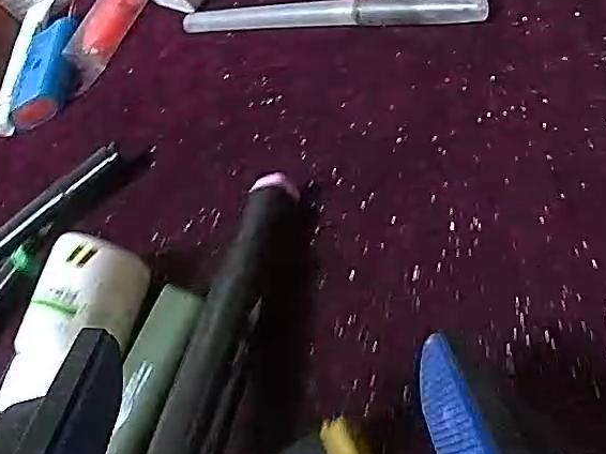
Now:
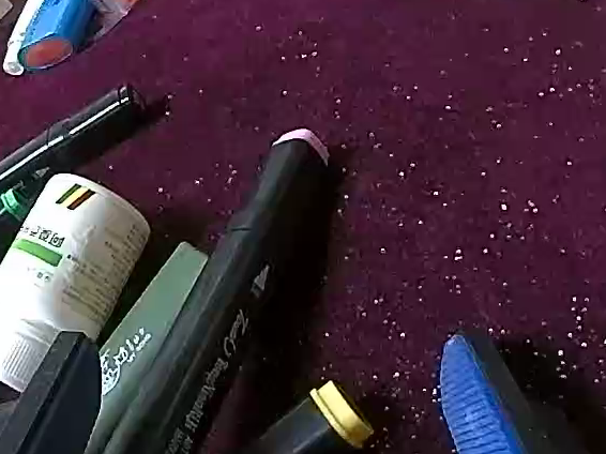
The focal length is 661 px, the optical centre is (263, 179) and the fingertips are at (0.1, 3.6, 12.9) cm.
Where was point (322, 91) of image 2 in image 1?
[289, 133]
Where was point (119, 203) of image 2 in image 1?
[121, 254]
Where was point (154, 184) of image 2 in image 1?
[149, 231]
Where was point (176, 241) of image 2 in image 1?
[173, 282]
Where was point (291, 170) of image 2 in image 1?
[267, 214]
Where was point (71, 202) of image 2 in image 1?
[79, 260]
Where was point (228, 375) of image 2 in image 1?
[236, 395]
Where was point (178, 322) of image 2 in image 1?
[185, 357]
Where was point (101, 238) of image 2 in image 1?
[109, 287]
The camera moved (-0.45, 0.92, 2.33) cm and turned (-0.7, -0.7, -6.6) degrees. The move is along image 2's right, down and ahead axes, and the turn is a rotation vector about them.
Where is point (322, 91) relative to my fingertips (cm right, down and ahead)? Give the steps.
Match in image 1: (289, 133)
Lens distortion: small
Corrected for the turn = (289, 133) rotated by (0.7, 0.7, 6.6) degrees = (303, 129)
Shift in y = 129 − 91 = 38 px
Pixels from centre = 129 − 179 = -50 px
Depth = (focal length × move down − pixels from centre × move ahead) ÷ shift = (661 × 0.92 − (-50) × 2.33) ÷ 38 = (608.12 − (-116.5)) ÷ 38 = 724.62 ÷ 38 = 19.1 cm
Right of the camera = (x − centre x) × depth ÷ focal length = (322 − 263) × 19.1 ÷ 661 = 1.7 cm
Down from the camera = (y − centre y) × depth ÷ focal length = (91 − 179) × 19.1 ÷ 661 = -2.5 cm
From the fingertips = (right, down, depth) − fingertips = (1.7, -2.5, 19.1) − (0.1, 3.6, 12.9) = (1.6, -6.1, 6.2) cm
Is that point where the fingertips would close? no
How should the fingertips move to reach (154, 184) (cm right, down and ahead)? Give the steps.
Match in image 1: (149, 231)
Lens distortion: small
Corrected for the turn = (149, 231) rotated by (0.7, 0.7, 6.6) degrees = (153, 210)
Shift in y = 210 − 184 = 26 px
Pixels from centre = 210 − 179 = 31 px
Depth = (focal length × move down − pixels from centre × move ahead) ÷ shift = (661 × 0.92 − 31 × 2.33) ÷ 26 = (608.12 − 72.23) ÷ 26 = 535.89 ÷ 26 = 20.6 cm
Right of the camera = (x − centre x) × depth ÷ focal length = (154 − 263) × 20.6 ÷ 661 = -3.4 cm
Down from the camera = (y − centre y) × depth ÷ focal length = (184 − 179) × 20.6 ÷ 661 = 0.2 cm
From the fingertips = (right, down, depth) − fingertips = (-3.4, 0.2, 20.6) − (0.1, 3.6, 12.9) = (-3.5, -3.4, 7.7) cm
Is that point where the fingertips would close? no
